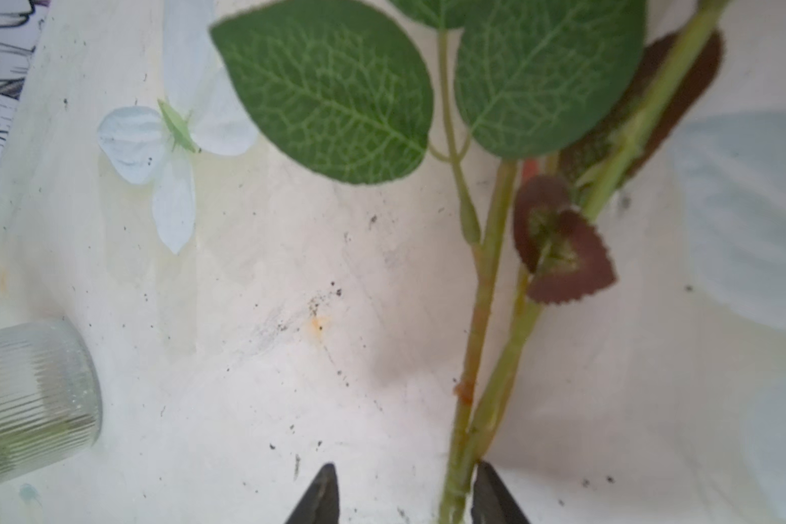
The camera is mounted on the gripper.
Quick sanity check: is the stem at (467, 211) closer than 3.3cm to the end effector tips?
A. Yes
B. No
=> B. No
